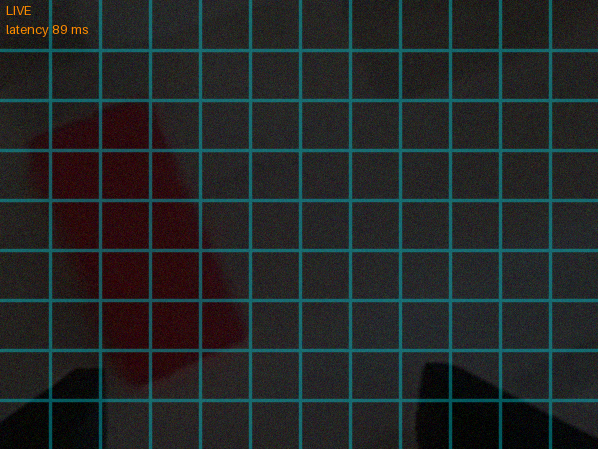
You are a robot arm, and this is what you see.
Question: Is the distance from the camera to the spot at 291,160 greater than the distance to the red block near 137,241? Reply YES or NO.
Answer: YES

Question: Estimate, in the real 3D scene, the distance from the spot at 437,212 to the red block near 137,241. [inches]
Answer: 3.7

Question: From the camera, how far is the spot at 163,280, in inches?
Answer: 7.4

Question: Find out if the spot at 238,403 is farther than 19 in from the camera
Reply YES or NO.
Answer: NO

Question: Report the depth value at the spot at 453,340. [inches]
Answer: 9.5

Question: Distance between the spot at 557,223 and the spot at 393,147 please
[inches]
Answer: 2.2

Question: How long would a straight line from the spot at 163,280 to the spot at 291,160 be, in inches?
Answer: 2.3

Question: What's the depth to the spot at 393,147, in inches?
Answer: 9.5

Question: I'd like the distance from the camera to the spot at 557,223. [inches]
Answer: 10.1

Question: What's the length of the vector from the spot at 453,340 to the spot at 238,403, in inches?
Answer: 2.5

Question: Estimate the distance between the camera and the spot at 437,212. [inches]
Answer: 9.6

